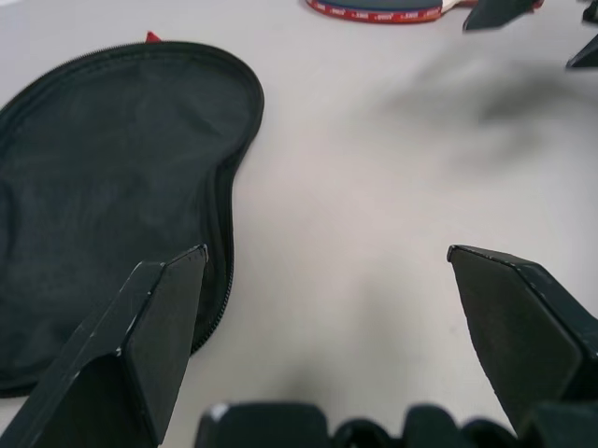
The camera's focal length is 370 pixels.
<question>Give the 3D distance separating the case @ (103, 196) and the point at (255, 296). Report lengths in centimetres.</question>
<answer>11.0 cm</answer>
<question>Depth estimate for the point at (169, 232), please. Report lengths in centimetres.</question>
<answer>19.4 cm</answer>
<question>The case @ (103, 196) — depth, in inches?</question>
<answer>8.3 in</answer>
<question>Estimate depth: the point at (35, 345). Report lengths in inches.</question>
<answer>6.4 in</answer>
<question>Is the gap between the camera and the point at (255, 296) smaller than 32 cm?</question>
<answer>yes</answer>
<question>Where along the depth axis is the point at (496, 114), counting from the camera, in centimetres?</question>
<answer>25.8 cm</answer>
